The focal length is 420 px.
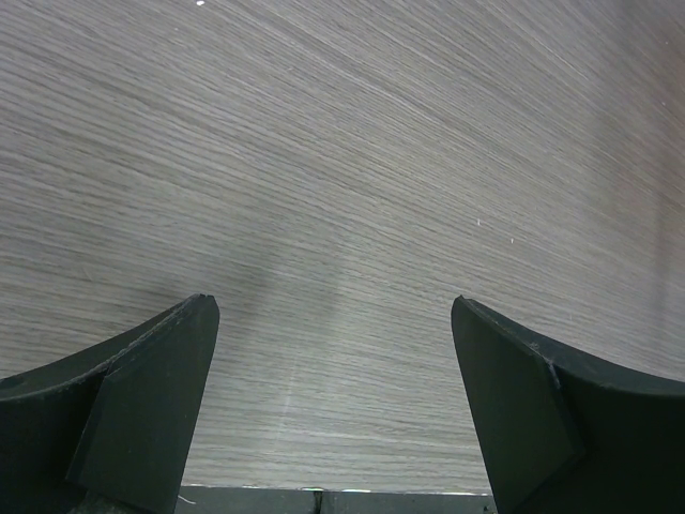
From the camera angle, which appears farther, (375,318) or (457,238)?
(457,238)

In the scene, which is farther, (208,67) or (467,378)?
(208,67)

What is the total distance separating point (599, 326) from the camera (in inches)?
13.49

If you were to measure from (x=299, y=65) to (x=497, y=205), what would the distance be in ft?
0.523

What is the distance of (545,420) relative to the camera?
8.4cm

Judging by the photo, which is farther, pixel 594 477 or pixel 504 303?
pixel 504 303

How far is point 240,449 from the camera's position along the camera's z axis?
0.198 m

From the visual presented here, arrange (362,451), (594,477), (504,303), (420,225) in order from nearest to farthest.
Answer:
(594,477), (362,451), (420,225), (504,303)

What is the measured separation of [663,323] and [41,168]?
489 millimetres

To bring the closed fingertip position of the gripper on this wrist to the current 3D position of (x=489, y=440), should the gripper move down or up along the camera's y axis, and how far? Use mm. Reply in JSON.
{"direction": "down", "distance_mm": 32}

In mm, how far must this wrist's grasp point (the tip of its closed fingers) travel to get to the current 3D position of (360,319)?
85

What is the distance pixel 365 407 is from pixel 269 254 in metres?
0.100

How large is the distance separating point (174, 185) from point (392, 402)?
0.163 m

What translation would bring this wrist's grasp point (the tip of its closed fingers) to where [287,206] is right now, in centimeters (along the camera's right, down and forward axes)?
(-2.5, -4.5, 6.4)

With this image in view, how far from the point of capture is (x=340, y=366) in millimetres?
225

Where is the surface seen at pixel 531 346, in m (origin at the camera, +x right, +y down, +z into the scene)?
(0.043, 0.020, 0.096)

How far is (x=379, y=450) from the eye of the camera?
0.236m

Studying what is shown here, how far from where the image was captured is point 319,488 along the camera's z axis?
0.217 m

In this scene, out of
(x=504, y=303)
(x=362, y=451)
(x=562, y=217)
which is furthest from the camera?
(x=562, y=217)

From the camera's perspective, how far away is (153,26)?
7.30 inches

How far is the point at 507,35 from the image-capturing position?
299 millimetres

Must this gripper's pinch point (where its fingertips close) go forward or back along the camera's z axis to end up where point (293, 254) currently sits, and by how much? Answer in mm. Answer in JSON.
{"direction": "forward", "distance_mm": 65}

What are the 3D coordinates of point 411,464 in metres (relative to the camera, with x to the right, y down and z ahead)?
(0.040, 0.121, 0.246)

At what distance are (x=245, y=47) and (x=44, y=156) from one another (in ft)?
0.339

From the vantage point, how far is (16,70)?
0.528 feet

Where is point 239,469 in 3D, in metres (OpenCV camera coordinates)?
(-0.049, 0.100, 0.197)

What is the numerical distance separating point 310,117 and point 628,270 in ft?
1.041
